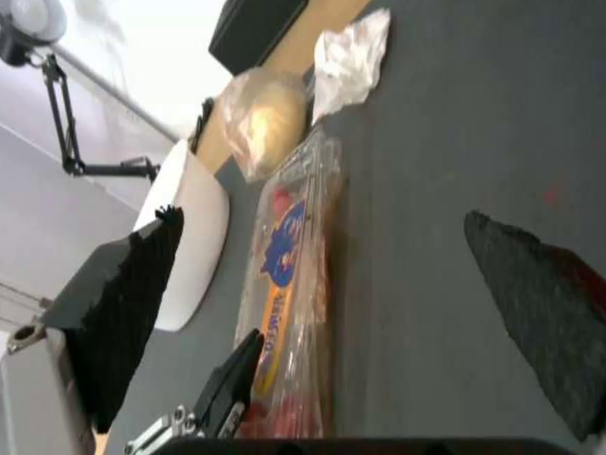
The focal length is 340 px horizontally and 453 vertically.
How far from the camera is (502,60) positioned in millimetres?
225

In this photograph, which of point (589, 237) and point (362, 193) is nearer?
point (589, 237)

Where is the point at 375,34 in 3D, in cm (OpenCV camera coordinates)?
(7.2, -14.4, 33.0)

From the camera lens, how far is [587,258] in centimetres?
15.4

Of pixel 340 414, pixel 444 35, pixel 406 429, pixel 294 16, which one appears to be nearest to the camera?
pixel 406 429

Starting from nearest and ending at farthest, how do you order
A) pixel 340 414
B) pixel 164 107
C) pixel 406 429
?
pixel 406 429, pixel 340 414, pixel 164 107

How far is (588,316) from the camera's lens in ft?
0.243

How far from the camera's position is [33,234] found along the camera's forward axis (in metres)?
1.059

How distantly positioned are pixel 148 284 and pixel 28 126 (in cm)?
138.0

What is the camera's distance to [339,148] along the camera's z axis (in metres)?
0.317

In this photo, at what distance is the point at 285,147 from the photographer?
1.293 ft

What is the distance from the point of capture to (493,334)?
174 mm

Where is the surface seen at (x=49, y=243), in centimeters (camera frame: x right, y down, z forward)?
(-84.1, 3.9, 108.0)

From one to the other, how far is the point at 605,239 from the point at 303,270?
6.79 inches

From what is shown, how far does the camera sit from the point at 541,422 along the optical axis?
0.148m

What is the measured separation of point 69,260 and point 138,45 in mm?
609

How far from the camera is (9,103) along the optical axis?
3.441 ft

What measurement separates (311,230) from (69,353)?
0.686ft

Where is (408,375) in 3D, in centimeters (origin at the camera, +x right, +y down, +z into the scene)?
(6.3, 6.6, 20.2)

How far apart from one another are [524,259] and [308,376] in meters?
0.160

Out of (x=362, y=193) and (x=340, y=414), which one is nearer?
(x=340, y=414)

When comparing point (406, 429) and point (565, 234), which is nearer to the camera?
point (565, 234)

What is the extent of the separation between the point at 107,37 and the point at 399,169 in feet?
3.006
